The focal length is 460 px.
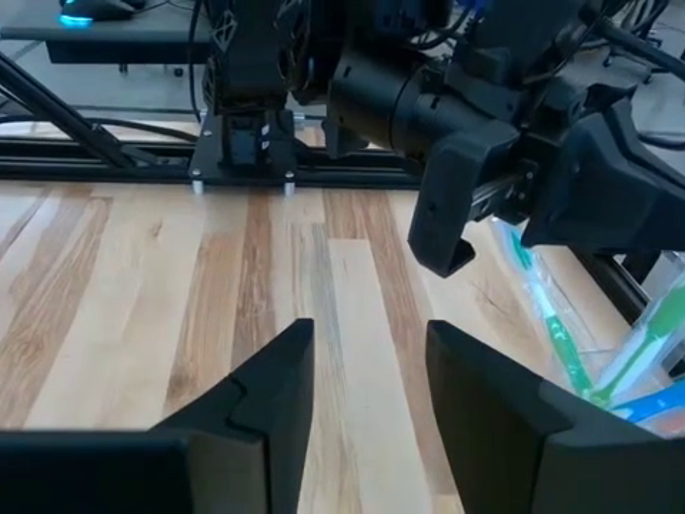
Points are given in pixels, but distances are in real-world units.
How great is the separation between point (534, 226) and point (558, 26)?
0.272 feet

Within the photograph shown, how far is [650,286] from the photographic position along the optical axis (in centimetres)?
48.9

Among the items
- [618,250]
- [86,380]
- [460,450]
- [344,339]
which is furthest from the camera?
[344,339]

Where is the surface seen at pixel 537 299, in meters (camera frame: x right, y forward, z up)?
(0.118, 0.283, -0.026)

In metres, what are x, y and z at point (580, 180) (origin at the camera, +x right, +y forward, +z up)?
(0.101, 0.199, 0.032)

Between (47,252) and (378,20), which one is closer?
(378,20)

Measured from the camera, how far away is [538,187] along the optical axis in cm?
19.9

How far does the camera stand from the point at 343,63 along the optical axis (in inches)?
10.10

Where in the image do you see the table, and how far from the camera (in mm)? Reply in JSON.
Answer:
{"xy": [367, 374], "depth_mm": 360}

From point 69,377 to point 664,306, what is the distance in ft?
1.220

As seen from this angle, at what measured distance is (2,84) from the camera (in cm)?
45.7

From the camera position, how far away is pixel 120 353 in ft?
1.146

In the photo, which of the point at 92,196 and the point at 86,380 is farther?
the point at 92,196

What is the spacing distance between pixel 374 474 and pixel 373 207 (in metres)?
0.320

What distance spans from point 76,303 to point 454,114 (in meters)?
0.341

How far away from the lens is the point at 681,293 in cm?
21.0

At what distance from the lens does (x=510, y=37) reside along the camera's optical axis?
20.4 centimetres

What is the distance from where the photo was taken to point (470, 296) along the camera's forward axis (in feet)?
1.454
